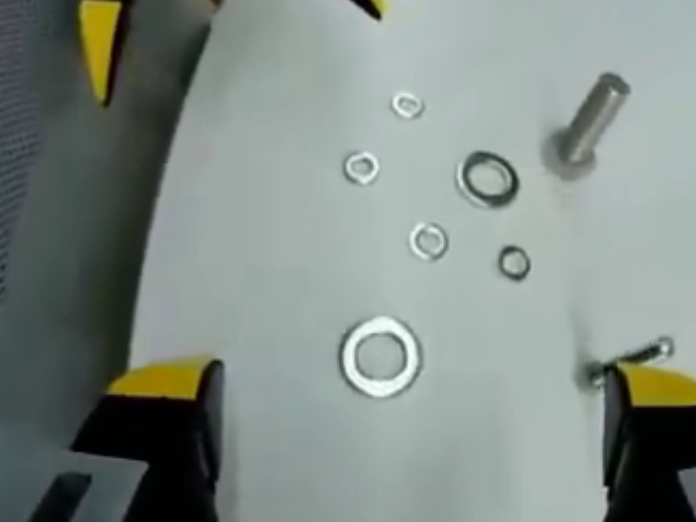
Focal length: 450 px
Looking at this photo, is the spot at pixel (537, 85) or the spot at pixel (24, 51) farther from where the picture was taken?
When the spot at pixel (537, 85) and the spot at pixel (24, 51) are compared by camera distance, the farther is the spot at pixel (537, 85).
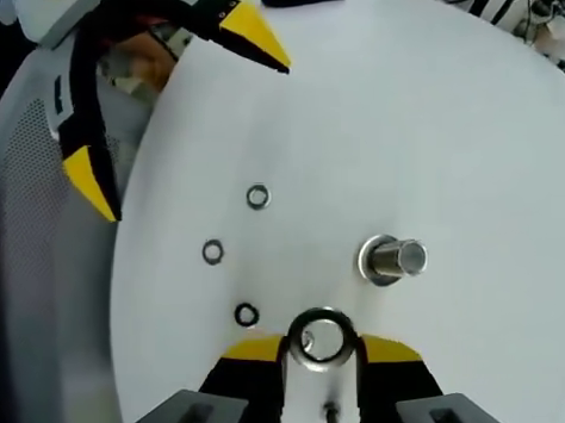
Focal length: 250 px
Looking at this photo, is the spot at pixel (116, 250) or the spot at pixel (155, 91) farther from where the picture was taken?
When the spot at pixel (116, 250) and the spot at pixel (155, 91) are compared by camera distance, the farther is the spot at pixel (155, 91).
